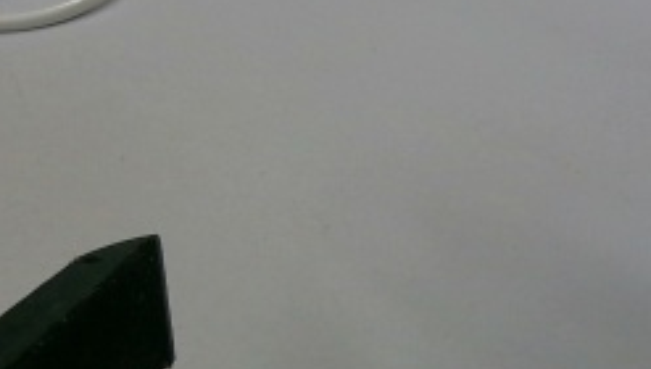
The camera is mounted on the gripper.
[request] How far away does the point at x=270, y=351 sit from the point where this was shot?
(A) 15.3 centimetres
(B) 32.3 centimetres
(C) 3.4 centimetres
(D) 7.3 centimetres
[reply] (A) 15.3 centimetres
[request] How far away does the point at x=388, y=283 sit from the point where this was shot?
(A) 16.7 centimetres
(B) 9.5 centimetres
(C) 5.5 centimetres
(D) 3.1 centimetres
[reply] (A) 16.7 centimetres
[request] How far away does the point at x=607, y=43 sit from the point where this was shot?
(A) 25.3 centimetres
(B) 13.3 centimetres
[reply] (A) 25.3 centimetres
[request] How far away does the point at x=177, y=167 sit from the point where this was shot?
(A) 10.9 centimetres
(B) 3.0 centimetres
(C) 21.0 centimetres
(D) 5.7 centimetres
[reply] (C) 21.0 centimetres
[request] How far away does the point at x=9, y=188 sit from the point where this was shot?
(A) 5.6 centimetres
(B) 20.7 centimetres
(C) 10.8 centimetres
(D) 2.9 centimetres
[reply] (B) 20.7 centimetres
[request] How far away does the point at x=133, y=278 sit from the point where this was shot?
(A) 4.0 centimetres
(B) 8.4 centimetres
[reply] (B) 8.4 centimetres
